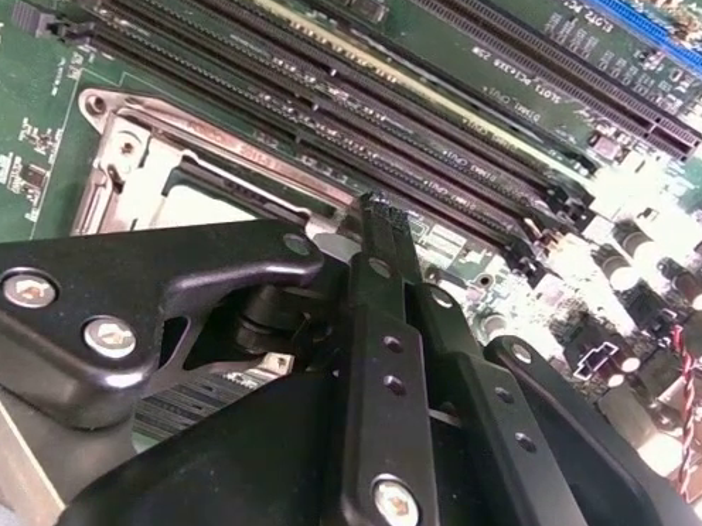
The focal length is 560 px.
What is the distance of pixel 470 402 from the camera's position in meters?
0.092

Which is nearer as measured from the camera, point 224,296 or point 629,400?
point 224,296

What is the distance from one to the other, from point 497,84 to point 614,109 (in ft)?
0.098

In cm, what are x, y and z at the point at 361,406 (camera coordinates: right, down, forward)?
(0.1, 2.0, 7.8)

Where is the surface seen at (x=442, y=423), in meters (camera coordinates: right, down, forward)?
(0.015, 0.026, 0.093)

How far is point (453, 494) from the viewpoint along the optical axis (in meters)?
0.079

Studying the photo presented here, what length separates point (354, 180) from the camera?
0.530 ft

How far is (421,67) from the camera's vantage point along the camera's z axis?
14.7 centimetres

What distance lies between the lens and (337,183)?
16.2 centimetres

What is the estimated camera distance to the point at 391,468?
7.0 centimetres

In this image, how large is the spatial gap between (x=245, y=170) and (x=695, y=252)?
5.46 inches

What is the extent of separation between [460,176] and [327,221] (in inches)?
1.58

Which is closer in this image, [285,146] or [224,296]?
[224,296]

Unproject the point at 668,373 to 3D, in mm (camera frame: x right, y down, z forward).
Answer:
(103, 36, 184)

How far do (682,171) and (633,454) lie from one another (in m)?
0.095

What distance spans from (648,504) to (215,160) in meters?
0.128

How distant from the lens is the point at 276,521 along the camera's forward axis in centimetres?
6.3

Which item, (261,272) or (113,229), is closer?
(261,272)

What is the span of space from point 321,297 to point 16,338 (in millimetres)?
59

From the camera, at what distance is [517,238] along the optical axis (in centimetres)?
16.9

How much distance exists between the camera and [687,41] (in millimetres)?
121

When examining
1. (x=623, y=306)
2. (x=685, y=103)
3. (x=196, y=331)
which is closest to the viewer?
(x=196, y=331)

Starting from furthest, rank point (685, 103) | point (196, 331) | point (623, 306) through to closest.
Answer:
point (623, 306) > point (685, 103) > point (196, 331)
